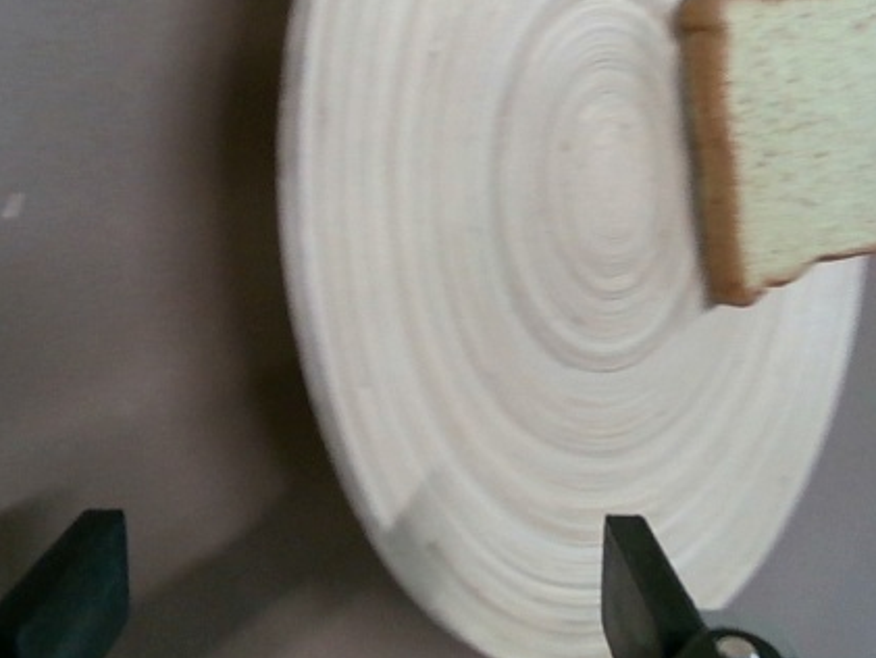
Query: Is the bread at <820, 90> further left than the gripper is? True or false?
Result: False
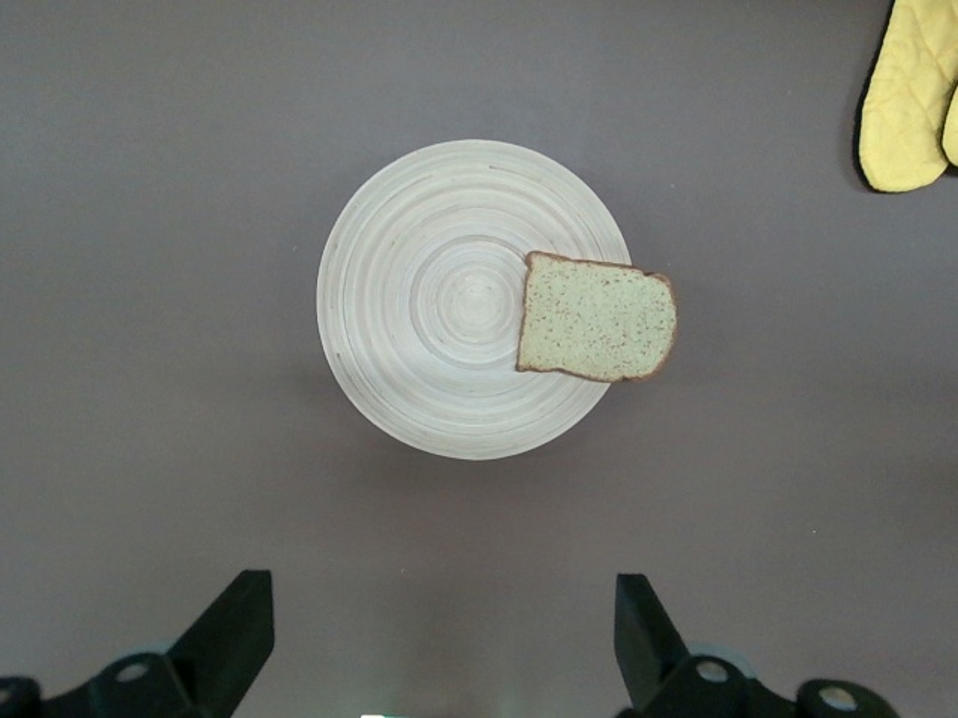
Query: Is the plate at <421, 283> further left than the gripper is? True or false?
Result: True
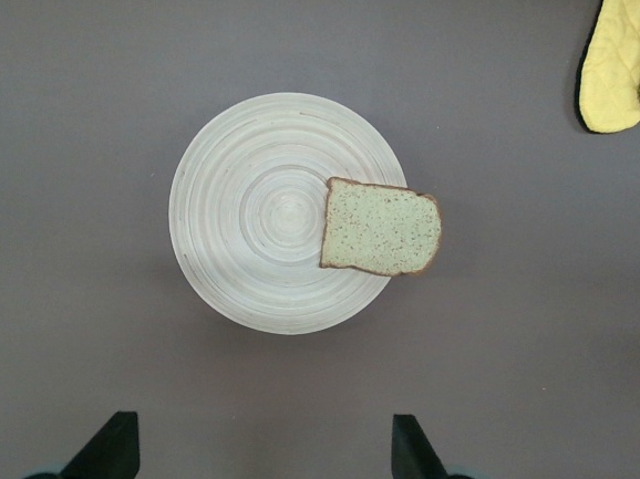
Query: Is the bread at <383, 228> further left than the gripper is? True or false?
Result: False
